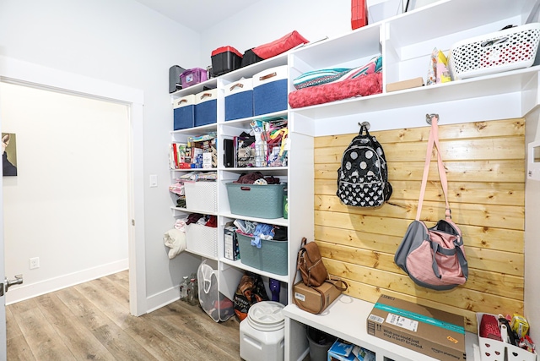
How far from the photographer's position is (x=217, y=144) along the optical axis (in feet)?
7.41

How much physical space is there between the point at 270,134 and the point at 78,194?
107 inches

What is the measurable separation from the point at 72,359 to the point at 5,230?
5.56 feet

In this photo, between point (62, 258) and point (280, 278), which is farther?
point (62, 258)

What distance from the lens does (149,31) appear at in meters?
2.46

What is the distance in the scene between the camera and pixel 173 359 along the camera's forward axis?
1.84 metres

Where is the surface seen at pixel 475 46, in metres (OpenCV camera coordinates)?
(0.88, -0.57, 1.12)

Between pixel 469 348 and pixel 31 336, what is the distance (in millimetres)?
3082

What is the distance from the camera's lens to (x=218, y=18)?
2600 mm

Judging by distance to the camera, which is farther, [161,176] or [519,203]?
[161,176]

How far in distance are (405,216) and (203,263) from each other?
1.75 metres

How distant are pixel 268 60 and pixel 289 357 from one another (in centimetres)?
199

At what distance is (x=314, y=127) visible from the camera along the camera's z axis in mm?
2010

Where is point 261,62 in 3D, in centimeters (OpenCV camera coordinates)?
(-6, -86, 192)

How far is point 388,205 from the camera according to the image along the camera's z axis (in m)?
1.71

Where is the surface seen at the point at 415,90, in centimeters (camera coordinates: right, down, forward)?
(73, -45, 132)

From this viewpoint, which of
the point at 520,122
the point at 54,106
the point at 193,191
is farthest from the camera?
the point at 54,106

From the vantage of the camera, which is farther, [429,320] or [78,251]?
[78,251]

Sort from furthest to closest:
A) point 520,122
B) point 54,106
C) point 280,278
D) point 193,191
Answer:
1. point 54,106
2. point 193,191
3. point 280,278
4. point 520,122

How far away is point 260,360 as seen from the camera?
171 centimetres

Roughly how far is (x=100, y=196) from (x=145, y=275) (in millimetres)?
1594

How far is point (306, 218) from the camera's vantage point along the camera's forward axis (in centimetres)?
196

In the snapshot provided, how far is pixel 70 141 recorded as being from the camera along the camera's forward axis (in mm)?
3150
